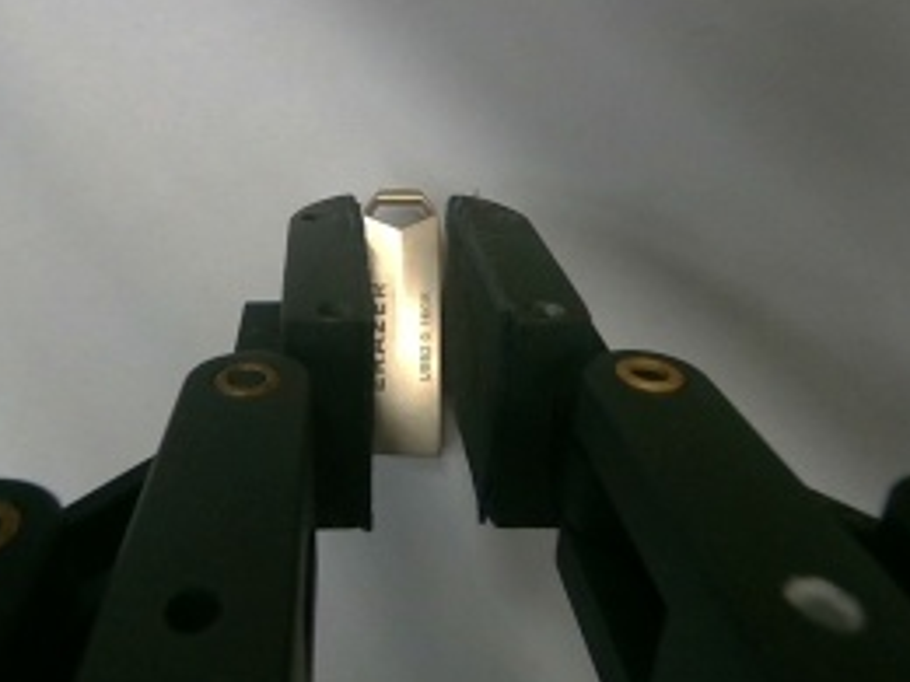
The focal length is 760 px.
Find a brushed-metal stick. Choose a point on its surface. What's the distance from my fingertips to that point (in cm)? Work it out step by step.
Where the fingertips would meet: pixel (408, 337), depth ~ 11.2 cm
Brushed-metal stick: pixel (411, 323), depth ~ 9.7 cm
Forward = object depth - fingertip depth = 9.7 - 11.2 = -1.5 cm
Right of the fingertips ~ -0.1 cm
Down from the fingertips ~ -0.3 cm
Total distance = sqrt(forward**2 + right**2 + down**2) = sqrt((-1.5)**2 + (-0.1)**2 + (-0.3)**2) = 1.5 cm
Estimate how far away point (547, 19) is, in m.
0.12
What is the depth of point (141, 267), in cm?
12.5
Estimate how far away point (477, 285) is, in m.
0.09
